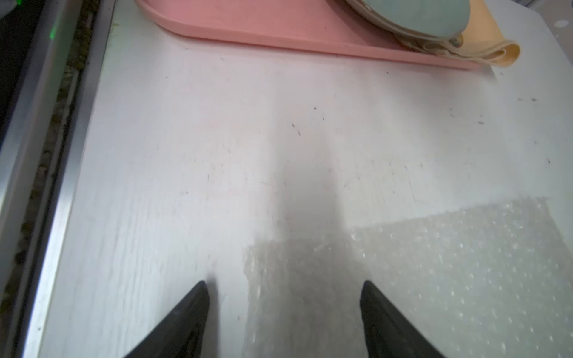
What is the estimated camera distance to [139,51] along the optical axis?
0.126 m

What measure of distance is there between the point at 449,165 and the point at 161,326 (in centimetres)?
22.9

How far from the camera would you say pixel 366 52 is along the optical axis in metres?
0.183

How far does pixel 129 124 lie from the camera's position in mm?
112

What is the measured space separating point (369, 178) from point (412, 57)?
13.9 centimetres

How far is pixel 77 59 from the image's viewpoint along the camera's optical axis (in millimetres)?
115

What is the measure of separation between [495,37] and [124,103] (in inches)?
14.56

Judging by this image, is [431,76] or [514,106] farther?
[514,106]

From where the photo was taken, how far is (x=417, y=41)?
0.650 feet

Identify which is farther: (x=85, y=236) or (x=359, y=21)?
(x=359, y=21)

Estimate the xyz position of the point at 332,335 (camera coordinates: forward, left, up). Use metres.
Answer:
(0.109, -0.026, -0.081)

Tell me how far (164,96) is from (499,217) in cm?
28.3

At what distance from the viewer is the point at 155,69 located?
4.93 inches

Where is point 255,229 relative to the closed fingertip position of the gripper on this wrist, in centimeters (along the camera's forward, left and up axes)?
(1.9, 1.7, 2.3)

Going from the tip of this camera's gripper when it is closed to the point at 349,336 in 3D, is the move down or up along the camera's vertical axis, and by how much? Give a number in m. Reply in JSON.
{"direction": "down", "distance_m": 0.032}

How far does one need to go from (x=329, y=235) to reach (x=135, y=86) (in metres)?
0.144

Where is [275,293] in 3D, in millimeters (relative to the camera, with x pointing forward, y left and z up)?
(107, 5, -58)

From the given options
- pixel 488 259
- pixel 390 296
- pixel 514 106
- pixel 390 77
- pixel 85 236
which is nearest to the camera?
pixel 85 236

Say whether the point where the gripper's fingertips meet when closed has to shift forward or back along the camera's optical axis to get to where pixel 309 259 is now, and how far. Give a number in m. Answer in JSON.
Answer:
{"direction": "forward", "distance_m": 0.023}

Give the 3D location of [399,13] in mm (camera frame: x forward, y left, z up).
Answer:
(191, -110, 146)

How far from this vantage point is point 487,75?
0.854 feet

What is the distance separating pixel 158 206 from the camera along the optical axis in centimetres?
10.4

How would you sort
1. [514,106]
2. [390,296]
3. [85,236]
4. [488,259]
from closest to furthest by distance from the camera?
1. [85,236]
2. [390,296]
3. [488,259]
4. [514,106]

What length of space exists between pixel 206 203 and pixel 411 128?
181mm

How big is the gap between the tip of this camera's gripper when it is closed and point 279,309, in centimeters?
1.8

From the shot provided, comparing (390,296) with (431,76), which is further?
(431,76)

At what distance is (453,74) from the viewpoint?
23.3 cm
